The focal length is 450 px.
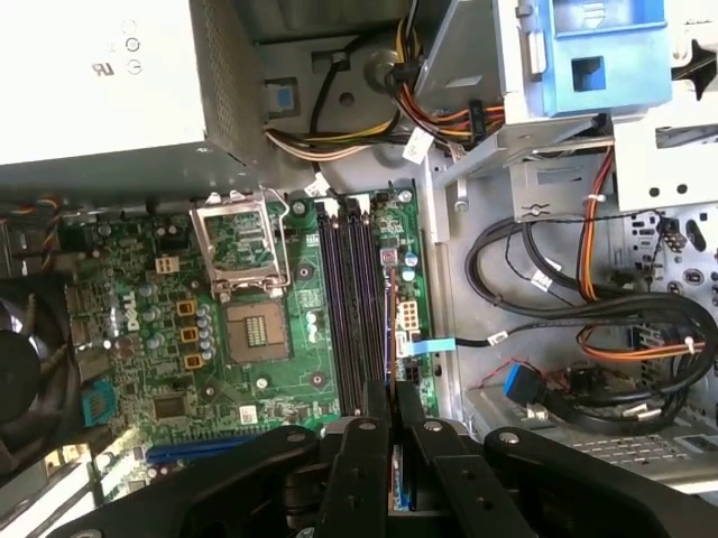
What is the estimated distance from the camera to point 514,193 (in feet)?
0.844

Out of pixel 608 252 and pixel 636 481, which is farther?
pixel 608 252

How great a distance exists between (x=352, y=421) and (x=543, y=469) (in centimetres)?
5.1

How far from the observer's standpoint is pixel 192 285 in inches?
11.77

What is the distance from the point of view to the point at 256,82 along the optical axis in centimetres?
26.8

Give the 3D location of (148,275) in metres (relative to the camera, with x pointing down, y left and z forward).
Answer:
(0.001, 0.141, 0.295)

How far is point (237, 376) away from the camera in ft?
1.004

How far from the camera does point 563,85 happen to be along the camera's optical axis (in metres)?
0.144

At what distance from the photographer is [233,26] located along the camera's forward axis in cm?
22.2

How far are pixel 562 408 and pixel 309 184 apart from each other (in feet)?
0.692

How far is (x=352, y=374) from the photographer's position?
0.988ft

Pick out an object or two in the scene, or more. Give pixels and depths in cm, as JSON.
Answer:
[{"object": "motherboard", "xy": [286, 387], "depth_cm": 30.7}]

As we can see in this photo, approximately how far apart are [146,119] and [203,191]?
11.7cm

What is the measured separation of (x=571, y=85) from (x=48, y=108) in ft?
0.585

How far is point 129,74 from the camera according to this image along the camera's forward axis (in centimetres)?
15.3

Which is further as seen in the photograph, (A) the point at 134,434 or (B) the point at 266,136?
(A) the point at 134,434

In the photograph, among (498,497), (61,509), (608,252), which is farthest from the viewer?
(608,252)

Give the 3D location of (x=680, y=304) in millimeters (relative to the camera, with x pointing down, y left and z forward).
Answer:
(17, -184, 252)
